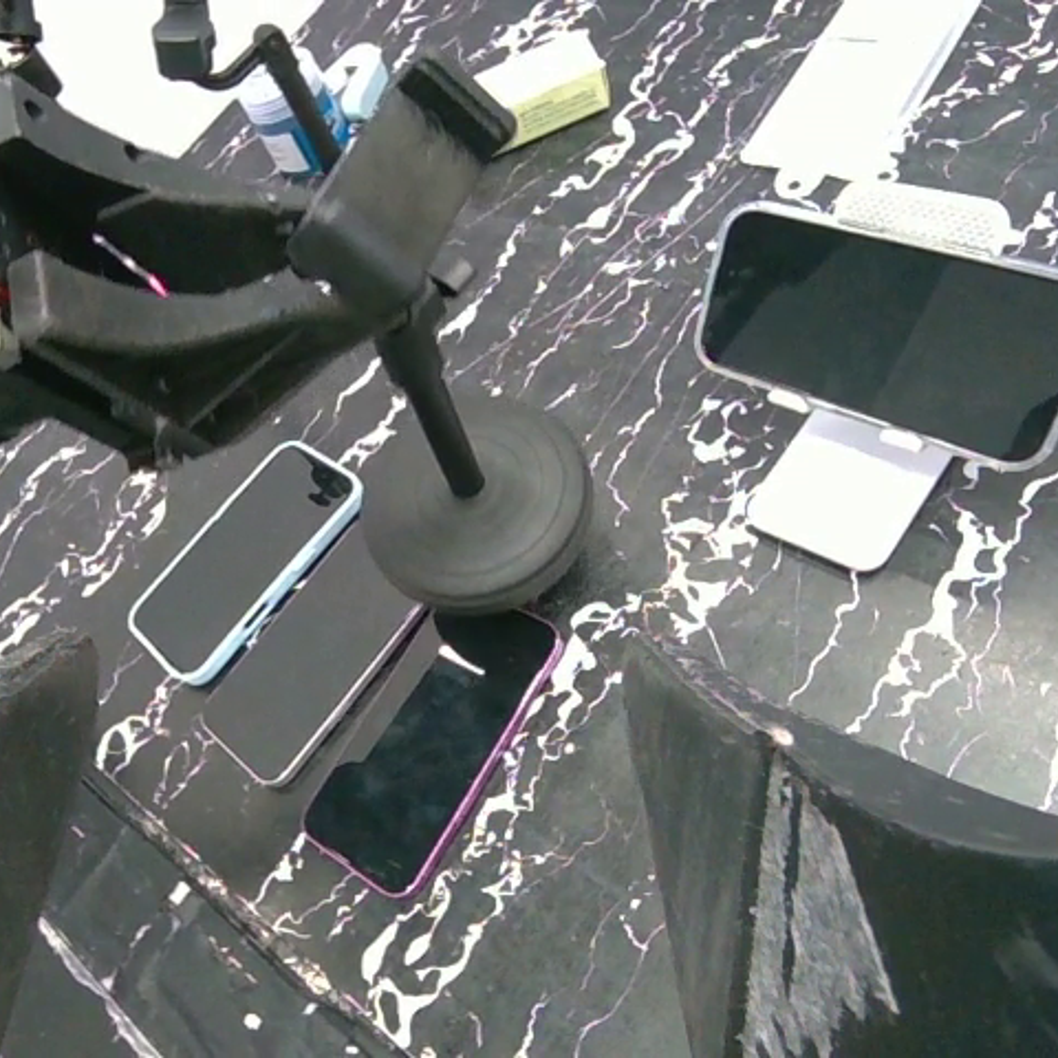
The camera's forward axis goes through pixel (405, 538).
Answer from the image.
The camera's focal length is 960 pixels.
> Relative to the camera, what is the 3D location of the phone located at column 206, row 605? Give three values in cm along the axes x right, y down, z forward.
(-11.4, 3.8, 54.8)
